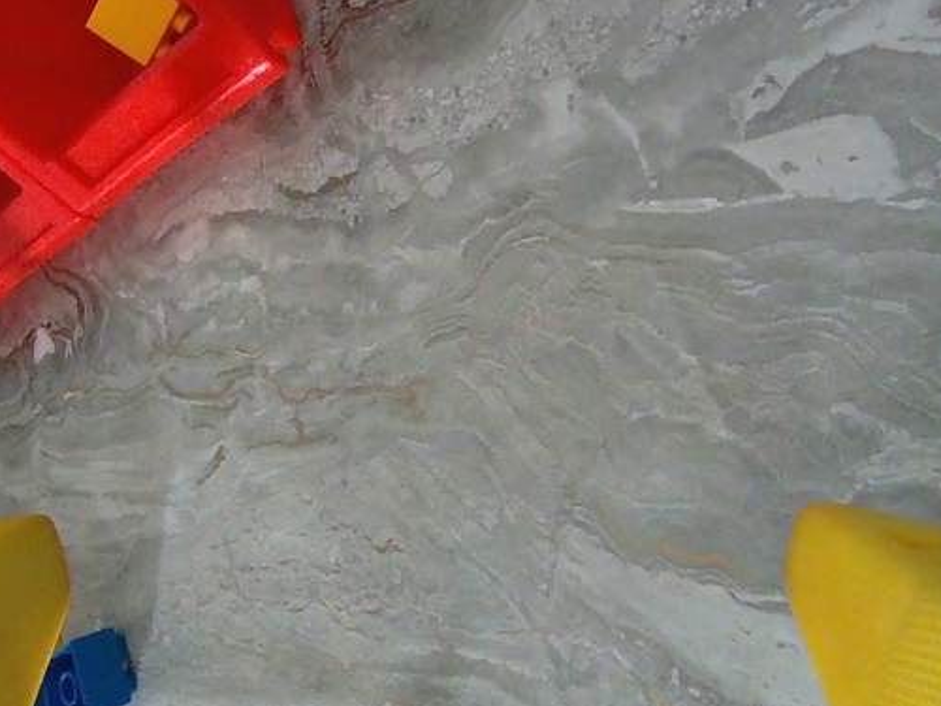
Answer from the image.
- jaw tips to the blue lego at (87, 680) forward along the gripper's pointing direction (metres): 0.13
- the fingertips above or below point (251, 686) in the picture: above
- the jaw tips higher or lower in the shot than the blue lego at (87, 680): higher
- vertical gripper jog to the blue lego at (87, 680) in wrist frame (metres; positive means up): -0.21
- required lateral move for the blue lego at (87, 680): left
